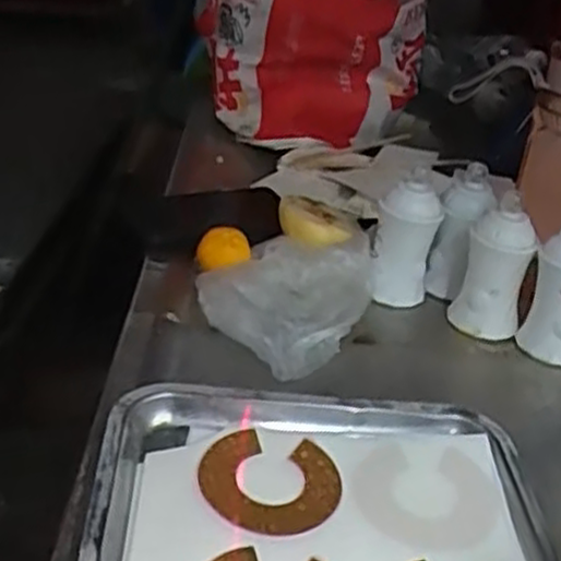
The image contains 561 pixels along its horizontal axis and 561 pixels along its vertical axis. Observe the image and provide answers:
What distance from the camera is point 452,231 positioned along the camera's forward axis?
697 mm

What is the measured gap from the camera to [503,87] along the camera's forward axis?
3.894ft

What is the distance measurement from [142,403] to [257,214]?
40.4 cm

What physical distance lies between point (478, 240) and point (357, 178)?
0.262 m

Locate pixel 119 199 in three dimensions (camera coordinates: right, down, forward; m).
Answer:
(-0.236, -0.119, 1.217)

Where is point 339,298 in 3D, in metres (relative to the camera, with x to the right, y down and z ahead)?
(0.047, 0.014, 0.650)

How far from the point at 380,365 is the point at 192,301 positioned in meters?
0.156

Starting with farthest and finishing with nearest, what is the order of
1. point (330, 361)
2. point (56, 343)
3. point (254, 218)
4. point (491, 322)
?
point (56, 343) → point (254, 218) → point (491, 322) → point (330, 361)

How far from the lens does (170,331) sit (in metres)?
0.655

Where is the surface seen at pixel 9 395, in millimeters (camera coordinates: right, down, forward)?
(-490, 207, 1528)

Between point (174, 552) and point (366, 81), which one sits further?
point (366, 81)

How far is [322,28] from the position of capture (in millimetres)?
917

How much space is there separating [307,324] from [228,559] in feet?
0.716

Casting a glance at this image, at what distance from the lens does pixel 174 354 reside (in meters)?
0.643

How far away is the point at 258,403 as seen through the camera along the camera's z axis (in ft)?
1.794

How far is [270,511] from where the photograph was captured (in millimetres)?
480

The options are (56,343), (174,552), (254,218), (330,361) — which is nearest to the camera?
(174,552)

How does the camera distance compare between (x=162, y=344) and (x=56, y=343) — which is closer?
(x=162, y=344)

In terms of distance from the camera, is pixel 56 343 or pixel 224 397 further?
pixel 56 343

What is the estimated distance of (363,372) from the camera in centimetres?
61.8

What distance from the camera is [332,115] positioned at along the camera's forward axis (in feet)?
3.263

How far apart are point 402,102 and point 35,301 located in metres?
0.741

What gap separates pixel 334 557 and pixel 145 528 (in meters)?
0.104
